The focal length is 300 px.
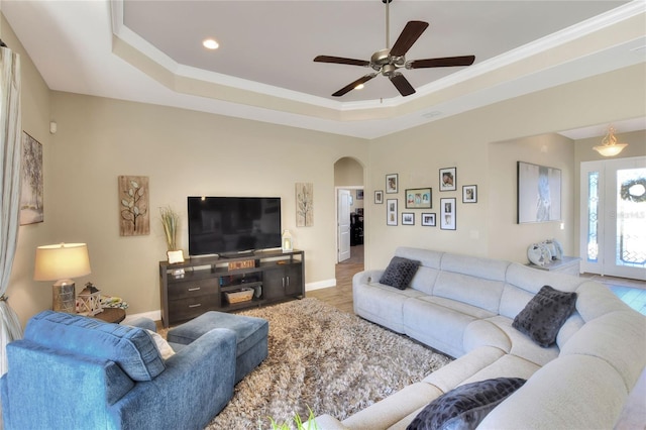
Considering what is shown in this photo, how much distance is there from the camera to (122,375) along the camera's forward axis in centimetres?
151

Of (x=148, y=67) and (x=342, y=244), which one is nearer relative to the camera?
(x=148, y=67)

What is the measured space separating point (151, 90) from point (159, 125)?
629 mm

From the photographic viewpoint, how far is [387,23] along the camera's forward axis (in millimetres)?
2543

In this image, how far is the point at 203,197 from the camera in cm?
430

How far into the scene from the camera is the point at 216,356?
2074mm

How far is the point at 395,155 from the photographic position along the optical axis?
5621mm

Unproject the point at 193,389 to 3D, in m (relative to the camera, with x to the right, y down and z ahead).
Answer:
(-0.80, 1.08, 1.86)

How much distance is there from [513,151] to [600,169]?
121 inches

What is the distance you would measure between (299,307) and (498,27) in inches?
159

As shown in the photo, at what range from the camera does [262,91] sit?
4188mm

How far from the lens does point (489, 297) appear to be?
10.3 ft

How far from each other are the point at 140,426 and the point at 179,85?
11.4 ft

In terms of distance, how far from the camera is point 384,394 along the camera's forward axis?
2.38 meters

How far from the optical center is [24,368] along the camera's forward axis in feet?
5.32

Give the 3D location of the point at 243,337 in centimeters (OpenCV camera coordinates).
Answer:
(-68, 105, 257)

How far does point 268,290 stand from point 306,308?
0.67 m

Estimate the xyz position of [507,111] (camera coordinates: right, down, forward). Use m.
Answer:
(2.43, -1.36, 3.97)

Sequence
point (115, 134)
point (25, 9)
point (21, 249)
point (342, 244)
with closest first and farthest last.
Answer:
point (25, 9), point (21, 249), point (115, 134), point (342, 244)

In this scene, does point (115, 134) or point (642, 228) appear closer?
point (115, 134)

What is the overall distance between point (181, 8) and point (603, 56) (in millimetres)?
3844

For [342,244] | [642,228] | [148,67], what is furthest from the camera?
[342,244]
